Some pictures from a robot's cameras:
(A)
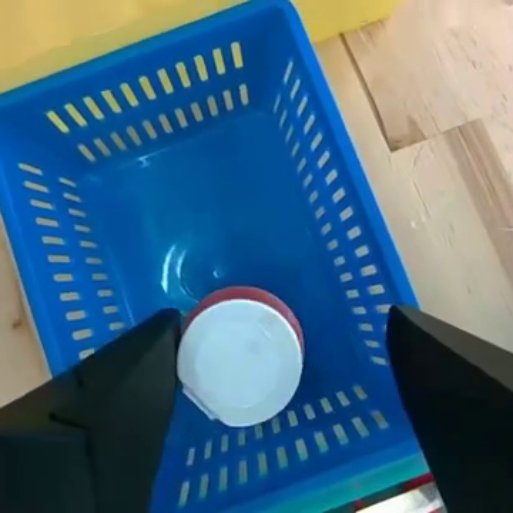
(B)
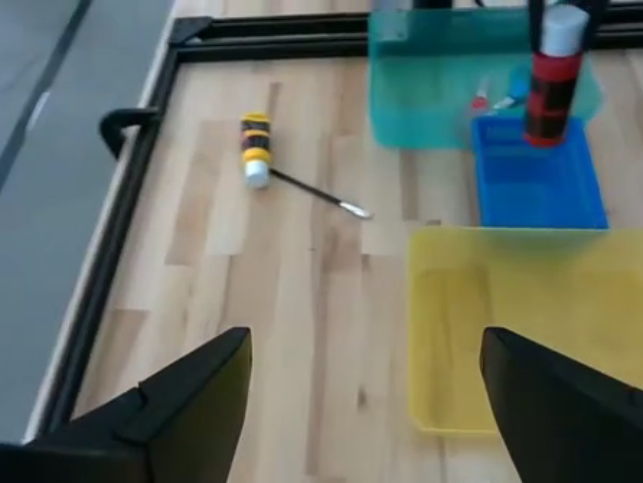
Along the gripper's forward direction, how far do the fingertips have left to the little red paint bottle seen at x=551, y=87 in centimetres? 26
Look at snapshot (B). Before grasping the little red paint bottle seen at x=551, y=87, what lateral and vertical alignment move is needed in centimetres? 15 right; 6 up
